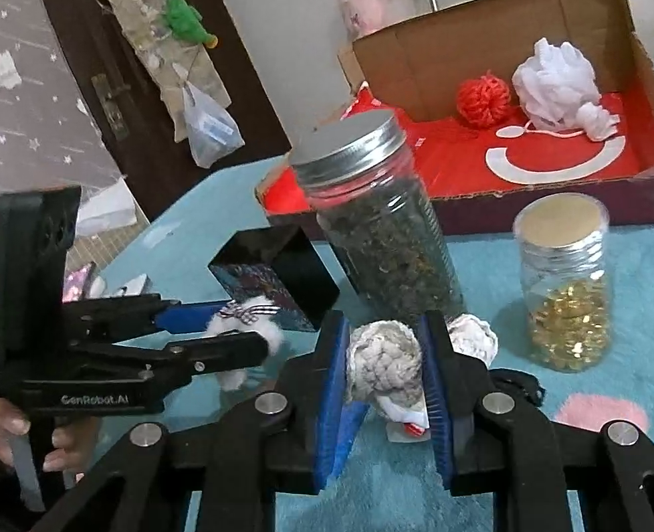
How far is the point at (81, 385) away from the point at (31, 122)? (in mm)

About 1272 millimeters, straight-line.

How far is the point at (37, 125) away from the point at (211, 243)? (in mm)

About 1007 millimeters, straight-line.

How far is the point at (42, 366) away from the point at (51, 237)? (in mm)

About 67 millimeters, straight-line.

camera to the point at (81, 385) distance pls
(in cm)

15.5 centimeters or so.

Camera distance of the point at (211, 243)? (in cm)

Maybe 51.4 centimeters.

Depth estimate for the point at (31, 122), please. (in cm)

It's about 99.3 centimeters away.

